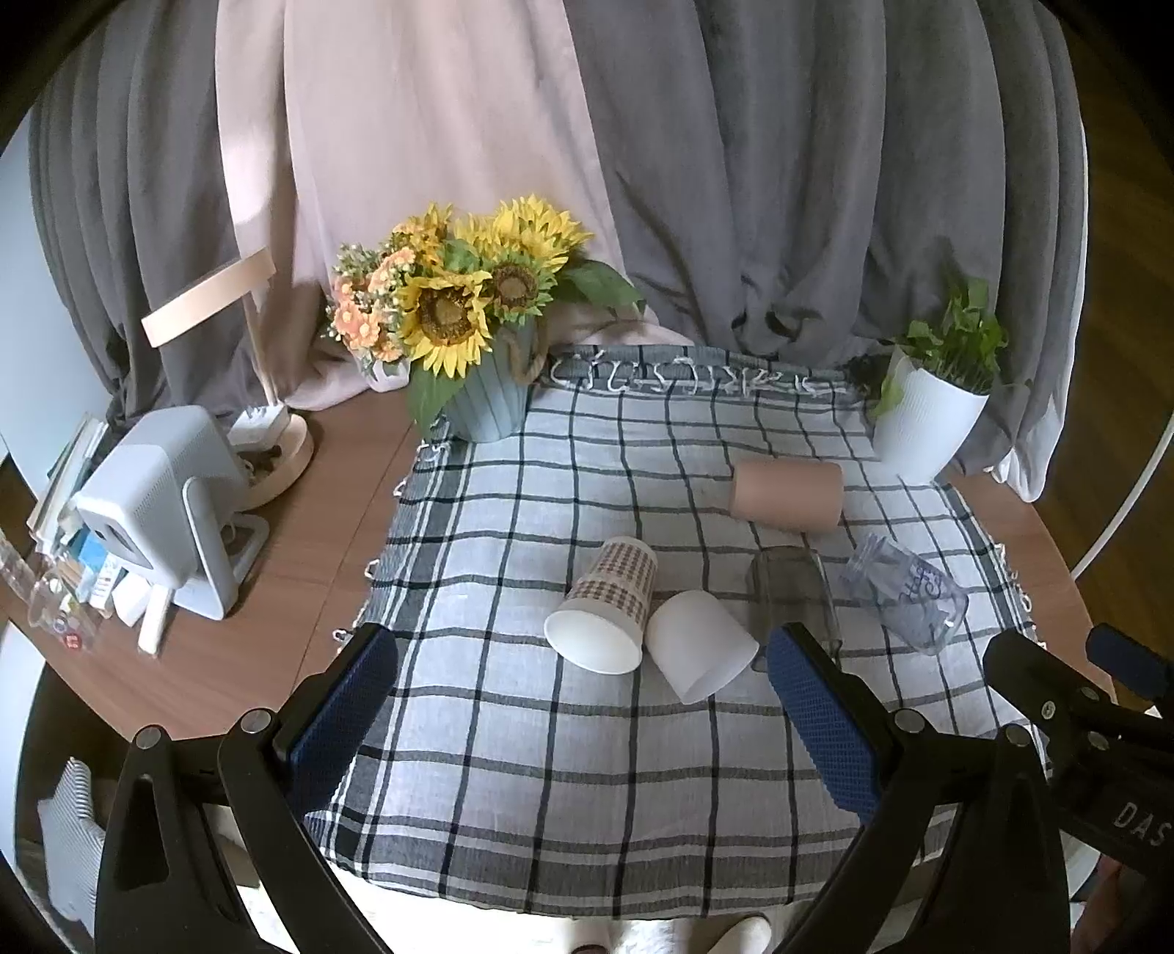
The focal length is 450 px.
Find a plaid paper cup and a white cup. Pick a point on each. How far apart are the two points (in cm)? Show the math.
Plaid paper cup: pixel (610, 606), depth ≈ 30.3 cm
White cup: pixel (701, 644), depth ≈ 28.3 cm
Offset in the image plane ≈ 6.5 cm
Depth offset = 30.3 - 28.3 = 2.0 cm
Straight-line distance = √(offset in the image plane² + depth offset²) = √(6.5² + 2.0²) = 6.8 cm
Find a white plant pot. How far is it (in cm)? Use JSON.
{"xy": [927, 426], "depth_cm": 41.5}
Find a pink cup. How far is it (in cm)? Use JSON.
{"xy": [787, 494], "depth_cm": 39.4}
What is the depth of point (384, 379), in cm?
64.5
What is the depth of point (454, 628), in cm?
36.2
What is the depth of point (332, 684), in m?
0.079
